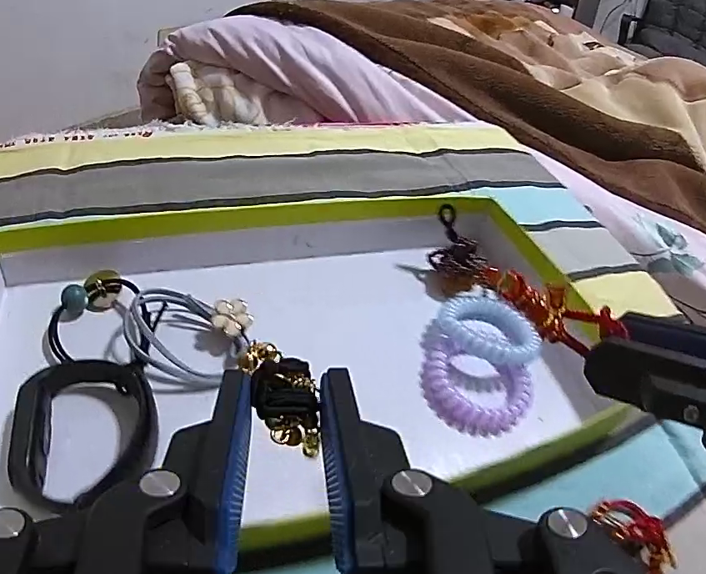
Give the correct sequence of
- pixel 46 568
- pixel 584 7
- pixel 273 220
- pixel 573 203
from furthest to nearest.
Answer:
1. pixel 584 7
2. pixel 573 203
3. pixel 273 220
4. pixel 46 568

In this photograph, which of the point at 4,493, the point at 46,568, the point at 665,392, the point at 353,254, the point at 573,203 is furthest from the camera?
the point at 573,203

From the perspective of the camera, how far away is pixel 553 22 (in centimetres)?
130.4

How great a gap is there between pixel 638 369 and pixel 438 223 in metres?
0.176

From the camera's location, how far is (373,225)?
278 millimetres

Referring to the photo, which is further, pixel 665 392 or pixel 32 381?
pixel 32 381

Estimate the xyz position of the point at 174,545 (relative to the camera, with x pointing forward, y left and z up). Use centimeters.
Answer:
(6.9, 2.6, -4.1)

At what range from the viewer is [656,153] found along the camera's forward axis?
61.1 cm

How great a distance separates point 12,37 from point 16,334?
41.97 inches

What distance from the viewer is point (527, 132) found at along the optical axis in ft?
1.958

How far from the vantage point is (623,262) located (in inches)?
13.02

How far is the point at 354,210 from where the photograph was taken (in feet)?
0.880

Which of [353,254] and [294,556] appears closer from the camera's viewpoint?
[294,556]

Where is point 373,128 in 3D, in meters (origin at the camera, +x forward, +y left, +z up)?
(0.403, -0.018, 0.127)

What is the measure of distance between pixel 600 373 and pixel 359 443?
8.8 centimetres

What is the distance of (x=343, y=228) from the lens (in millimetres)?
271

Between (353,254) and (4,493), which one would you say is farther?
(353,254)

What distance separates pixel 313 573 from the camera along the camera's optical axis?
0.510 ft

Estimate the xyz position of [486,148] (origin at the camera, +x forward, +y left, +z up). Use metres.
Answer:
(0.416, -0.116, 0.115)

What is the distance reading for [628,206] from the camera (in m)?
0.495

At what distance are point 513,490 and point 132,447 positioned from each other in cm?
14.8

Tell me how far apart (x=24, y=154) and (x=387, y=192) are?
25.7 cm

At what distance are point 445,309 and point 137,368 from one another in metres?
0.143
